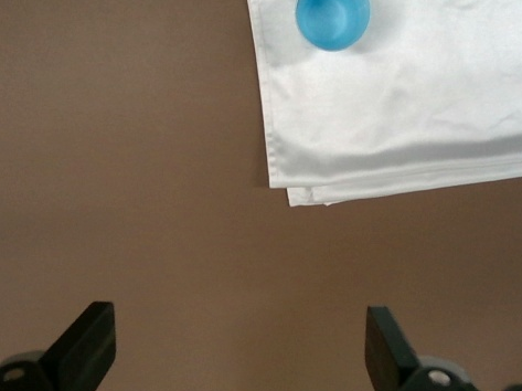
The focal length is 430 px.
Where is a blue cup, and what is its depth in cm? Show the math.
Location: (332, 3)
Endpoints: (296, 11), (369, 11)
Span in pixels = 369 - 296 = 73 px
Physical span ≈ 7.5 cm
Depth = focal length · physical span / span in pixels = 430 · 7.5 / 73 = 44.2 cm
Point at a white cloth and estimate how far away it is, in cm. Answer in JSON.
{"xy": [479, 76], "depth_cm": 51.4}
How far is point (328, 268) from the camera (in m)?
0.577
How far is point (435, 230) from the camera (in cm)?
56.1
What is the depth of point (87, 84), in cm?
53.3
